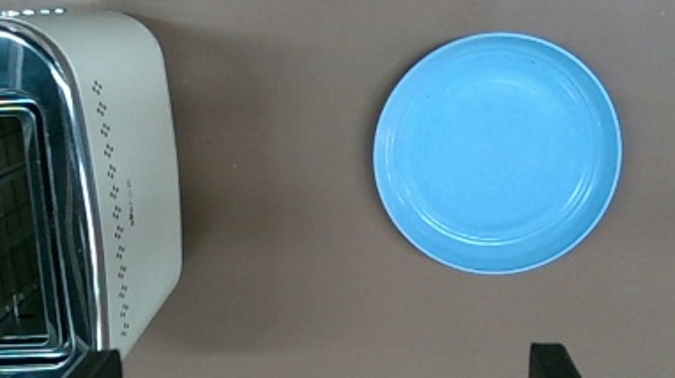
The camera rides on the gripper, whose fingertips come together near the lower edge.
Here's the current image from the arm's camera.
How much more must the gripper move forward for its fingers to be level with the toaster (mm)?
Answer:
220 millimeters
Relative to the gripper's current aim, how far over and up or down is the toaster (mm)?
Answer:
left 174 millimeters; up 42 millimeters
Left/right offset of the blue plate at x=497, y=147 with respect to the end effector (mm)?
Answer:
right 110 millimeters
What is the forward (approach-axis) distance from the jaw tips to the blue plate (mm)?
Answer:
398 millimeters
